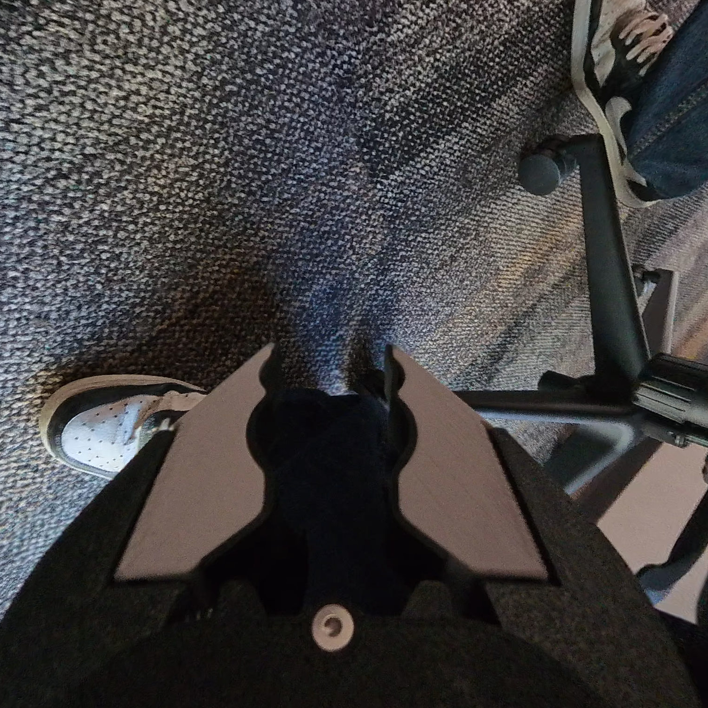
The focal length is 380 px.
Prompt: between the spot at x=560, y=588 and the spot at x=692, y=545 which is further from camera
Response: The spot at x=692, y=545, I'd say.

Prompt: need distance the spot at x=519, y=18 to the spot at x=30, y=509
Response: Looks like 737 millimeters.

Prompt: does the spot at x=356, y=248 sit further than 900 millimeters away from the lens
Reply YES or NO.
Response: NO

Prompt: Checking: how far is the spot at x=692, y=545 from the spot at x=137, y=472?
Response: Somewhere around 524 millimeters.

